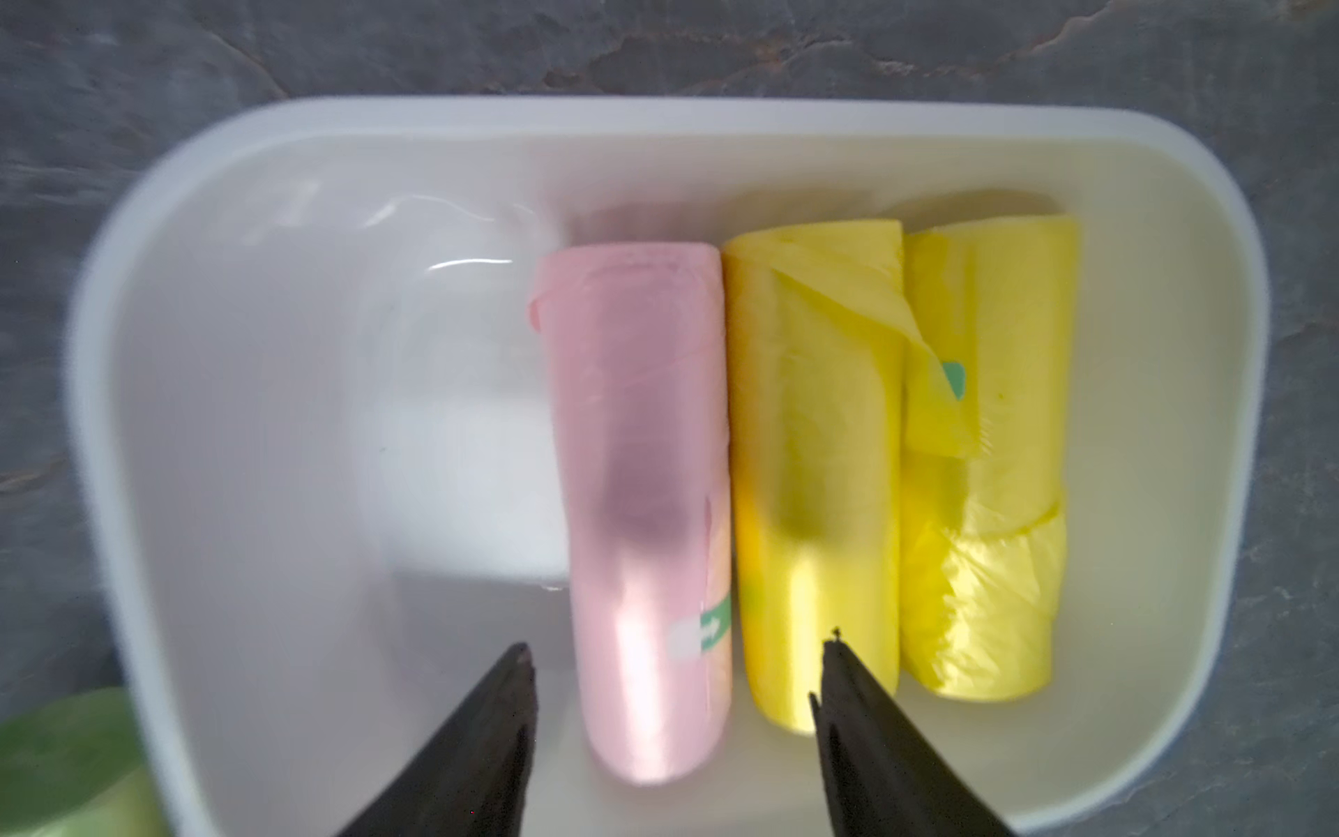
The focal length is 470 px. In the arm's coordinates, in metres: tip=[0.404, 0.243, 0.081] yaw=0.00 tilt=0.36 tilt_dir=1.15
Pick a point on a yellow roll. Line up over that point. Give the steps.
Yellow roll: at (811, 469)
Spot straight below the gripper: (661, 622)
Error right in the picture ≈ 0.039 m
Error up in the picture ≈ 0.033 m
Picture right, in the arm's axes = (cos(yaw), sin(yaw)) = (cos(0.00), sin(0.00)) = (1.000, 0.000)
Picture up, in the arm's axes = (-sin(yaw), cos(yaw)) = (0.000, 1.000)
Move = error right × picture right + error up × picture up = 0.039 × (1.000, 0.000) + 0.033 × (0.000, 1.000) = (0.039, 0.033) m
Target = tip + move = (0.404, 0.243) + (0.039, 0.033) = (0.443, 0.276) m
Distance to move = √(0.039² + 0.033²) = 0.051 m
Lined up already (within 0.02 m)? 0.051 ≥ 0.02, so no
